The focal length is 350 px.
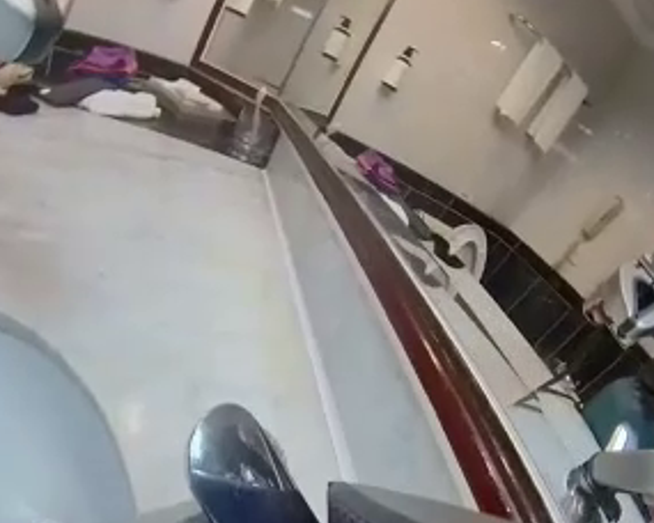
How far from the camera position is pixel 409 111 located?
136.0 cm

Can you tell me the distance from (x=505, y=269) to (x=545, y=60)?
0.999 meters

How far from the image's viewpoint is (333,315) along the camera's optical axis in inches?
13.20

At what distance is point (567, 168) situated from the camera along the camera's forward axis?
5.057 ft

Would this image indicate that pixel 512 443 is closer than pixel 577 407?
Yes

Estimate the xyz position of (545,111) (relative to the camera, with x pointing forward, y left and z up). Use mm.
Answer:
(1363, -943, 666)

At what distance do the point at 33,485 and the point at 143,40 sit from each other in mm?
1277

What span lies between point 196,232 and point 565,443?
652 mm

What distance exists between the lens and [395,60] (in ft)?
4.046

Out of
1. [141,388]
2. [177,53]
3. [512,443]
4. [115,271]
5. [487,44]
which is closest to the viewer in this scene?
[512,443]

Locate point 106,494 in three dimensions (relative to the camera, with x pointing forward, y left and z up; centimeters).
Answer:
(15.3, 13.0, -13.6)

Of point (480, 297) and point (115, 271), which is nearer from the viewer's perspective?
point (115, 271)

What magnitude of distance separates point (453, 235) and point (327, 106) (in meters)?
0.725

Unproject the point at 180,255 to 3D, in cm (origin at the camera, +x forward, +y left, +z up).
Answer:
(37.6, 16.7, 0.9)

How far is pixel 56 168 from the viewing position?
396mm

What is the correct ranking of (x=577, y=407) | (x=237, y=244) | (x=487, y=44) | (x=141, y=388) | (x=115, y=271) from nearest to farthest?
(x=141, y=388) → (x=115, y=271) → (x=237, y=244) → (x=577, y=407) → (x=487, y=44)

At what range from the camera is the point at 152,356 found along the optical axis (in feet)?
0.817

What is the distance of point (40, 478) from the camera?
13.9 centimetres

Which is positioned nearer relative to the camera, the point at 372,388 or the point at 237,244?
the point at 372,388

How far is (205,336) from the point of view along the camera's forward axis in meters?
0.296

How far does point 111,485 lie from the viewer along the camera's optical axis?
159 millimetres

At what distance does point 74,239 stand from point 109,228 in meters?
0.047

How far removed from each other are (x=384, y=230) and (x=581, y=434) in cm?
56.0
